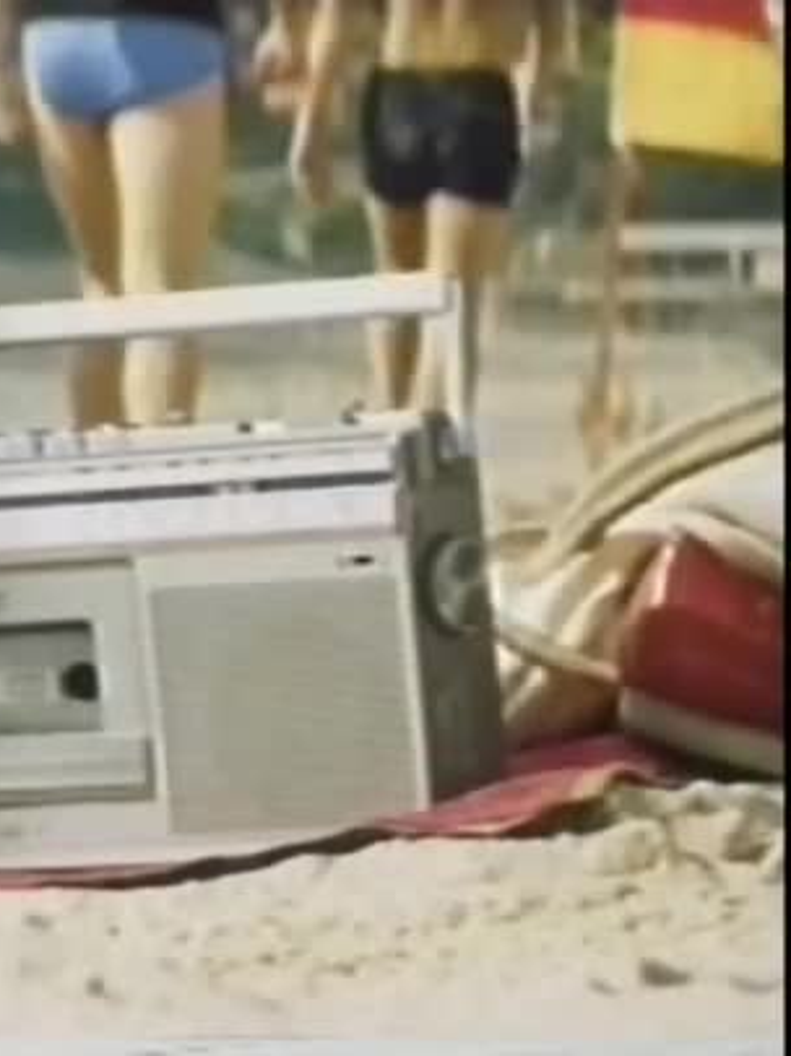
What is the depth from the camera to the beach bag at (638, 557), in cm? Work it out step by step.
Edge pixels: (775, 387), (773, 776)
Physical span across the view ≈ 15.1 cm
Span in pixels = √((775 - 773)² + (776 - 387)²) = 389 px
Focal length ≈ 11450 px
Distance from the camera = focal length × physical span / span in pixels = 11450 × 15.1 / 389 = 444.5 cm
